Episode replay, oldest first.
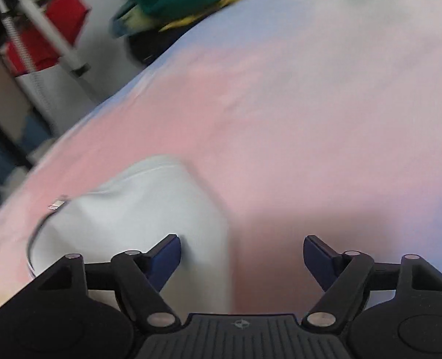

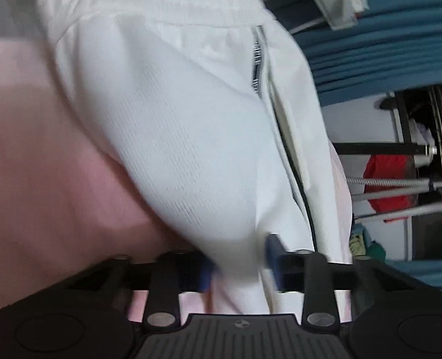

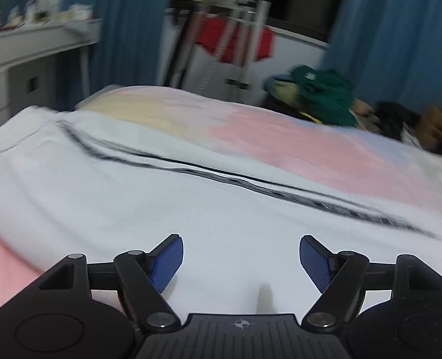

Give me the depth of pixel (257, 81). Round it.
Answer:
about 55 inches
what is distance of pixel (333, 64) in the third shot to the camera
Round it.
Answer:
about 54 inches
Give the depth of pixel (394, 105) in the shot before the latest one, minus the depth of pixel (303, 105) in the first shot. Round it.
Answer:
43 inches
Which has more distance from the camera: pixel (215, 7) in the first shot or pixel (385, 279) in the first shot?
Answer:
pixel (215, 7) in the first shot
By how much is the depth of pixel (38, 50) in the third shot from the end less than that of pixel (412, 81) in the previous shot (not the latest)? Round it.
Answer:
16 inches
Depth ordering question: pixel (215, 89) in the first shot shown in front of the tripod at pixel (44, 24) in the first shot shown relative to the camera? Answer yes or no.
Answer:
yes
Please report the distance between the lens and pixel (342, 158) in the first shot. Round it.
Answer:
about 8 inches
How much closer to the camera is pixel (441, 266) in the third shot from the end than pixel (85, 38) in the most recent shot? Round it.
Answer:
42 inches
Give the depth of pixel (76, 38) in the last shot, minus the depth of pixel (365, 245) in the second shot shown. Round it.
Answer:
-7 inches
